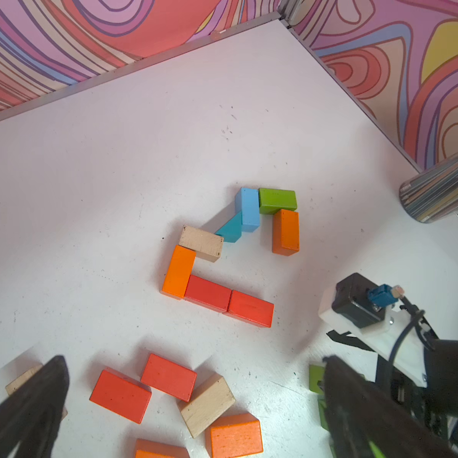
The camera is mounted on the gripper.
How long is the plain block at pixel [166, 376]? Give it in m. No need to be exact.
approximately 0.06 m
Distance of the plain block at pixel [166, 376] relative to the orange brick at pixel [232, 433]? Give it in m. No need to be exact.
approximately 0.09 m
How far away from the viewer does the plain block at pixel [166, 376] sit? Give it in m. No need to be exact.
approximately 0.29 m
